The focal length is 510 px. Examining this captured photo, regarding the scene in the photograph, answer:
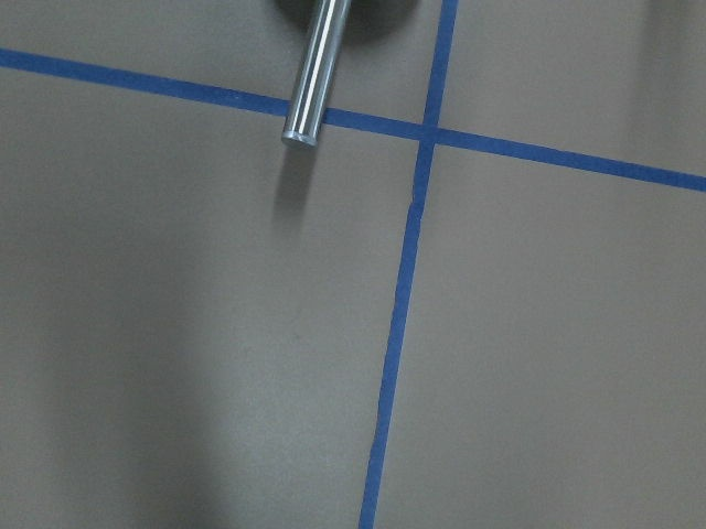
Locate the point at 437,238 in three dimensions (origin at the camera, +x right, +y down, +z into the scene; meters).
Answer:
(0.053, -0.016, 0.326)

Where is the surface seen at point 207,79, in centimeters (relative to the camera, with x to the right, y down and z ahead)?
(-8.6, -10.7, 29.8)

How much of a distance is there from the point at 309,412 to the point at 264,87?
20.3 centimetres

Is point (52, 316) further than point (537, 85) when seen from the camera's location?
No

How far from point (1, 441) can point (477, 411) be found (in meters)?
0.294

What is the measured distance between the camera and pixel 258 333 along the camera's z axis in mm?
316

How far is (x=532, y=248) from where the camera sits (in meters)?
0.336

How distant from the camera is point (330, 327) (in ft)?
1.057

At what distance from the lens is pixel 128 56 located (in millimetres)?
291

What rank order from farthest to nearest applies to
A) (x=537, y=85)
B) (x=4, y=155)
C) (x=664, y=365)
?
(x=664, y=365) → (x=537, y=85) → (x=4, y=155)

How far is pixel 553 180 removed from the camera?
33.3cm

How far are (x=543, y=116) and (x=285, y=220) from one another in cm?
17.9

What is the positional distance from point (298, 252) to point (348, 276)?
0.034 m

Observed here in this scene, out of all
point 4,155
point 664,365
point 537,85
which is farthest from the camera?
point 664,365

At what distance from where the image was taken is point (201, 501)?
0.321 m

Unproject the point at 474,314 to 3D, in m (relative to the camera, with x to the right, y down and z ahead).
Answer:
(0.079, 0.034, 0.334)

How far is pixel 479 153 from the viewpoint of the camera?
325 millimetres

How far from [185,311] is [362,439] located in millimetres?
139

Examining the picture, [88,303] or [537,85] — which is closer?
[88,303]

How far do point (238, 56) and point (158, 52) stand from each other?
0.045m

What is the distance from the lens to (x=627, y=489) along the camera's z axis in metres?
0.362

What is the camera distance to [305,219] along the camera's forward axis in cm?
31.4
